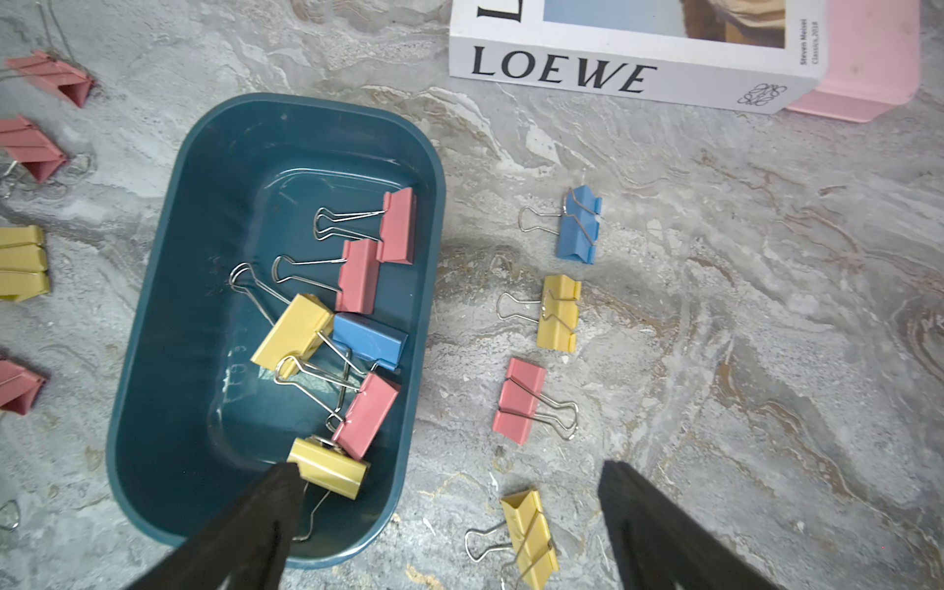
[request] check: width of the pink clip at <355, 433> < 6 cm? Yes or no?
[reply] yes
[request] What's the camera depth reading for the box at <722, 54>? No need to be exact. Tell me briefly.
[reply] Maybe 24 cm.
